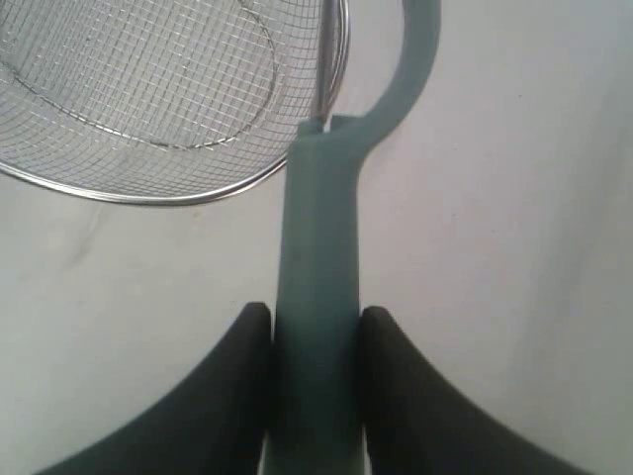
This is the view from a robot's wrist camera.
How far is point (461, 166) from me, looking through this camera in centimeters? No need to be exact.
32 cm

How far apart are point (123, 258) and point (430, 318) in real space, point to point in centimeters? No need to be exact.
21 cm

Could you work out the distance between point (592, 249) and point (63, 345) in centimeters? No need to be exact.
35 cm

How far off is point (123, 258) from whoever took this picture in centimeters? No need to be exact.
33 cm

